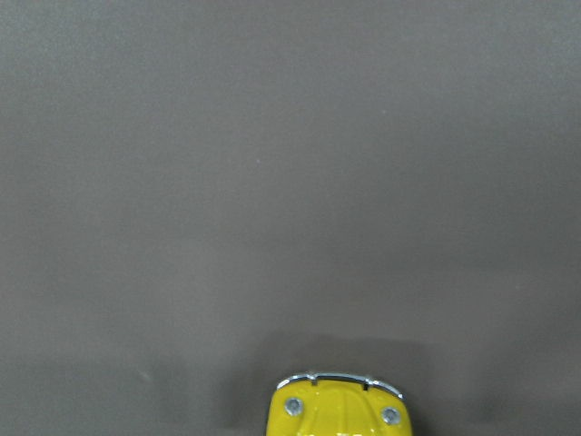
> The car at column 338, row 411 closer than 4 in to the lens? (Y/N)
N
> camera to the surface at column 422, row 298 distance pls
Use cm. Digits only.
16.1
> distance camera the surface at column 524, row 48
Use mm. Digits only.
154
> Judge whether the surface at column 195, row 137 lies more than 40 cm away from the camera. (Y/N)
N
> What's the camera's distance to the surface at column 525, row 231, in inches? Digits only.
6.3
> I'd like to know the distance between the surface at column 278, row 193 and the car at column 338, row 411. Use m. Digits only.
0.079
